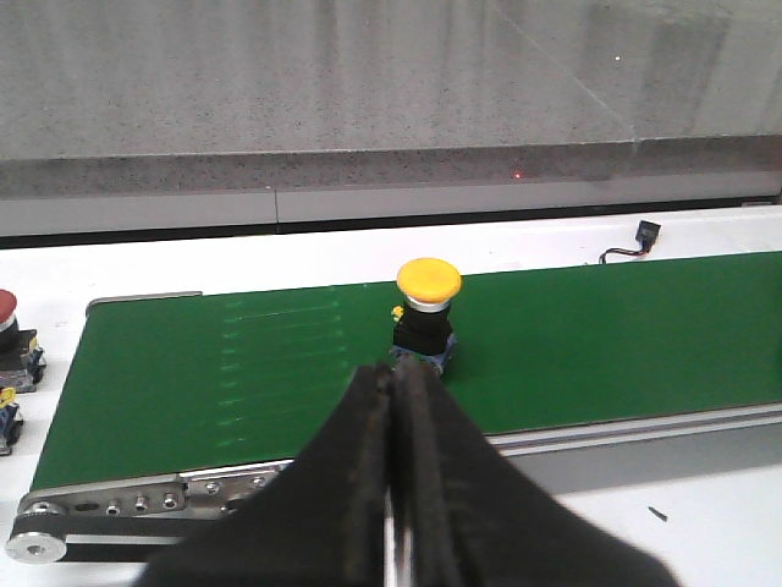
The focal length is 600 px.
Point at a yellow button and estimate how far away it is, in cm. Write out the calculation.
Location: (430, 280)
Edge pixels: (397, 280), (461, 280)
Apparent size = 461 − 397 = 64 px
Physical size ≈ 3.7 cm
Depth = focal length × physical size / apparent size = 600 × 3.7 / 64 = 34.7 cm
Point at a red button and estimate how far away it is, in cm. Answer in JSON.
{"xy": [6, 299], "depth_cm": 42.0}
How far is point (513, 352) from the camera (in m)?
0.40
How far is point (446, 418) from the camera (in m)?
0.09
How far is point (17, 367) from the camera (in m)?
0.43
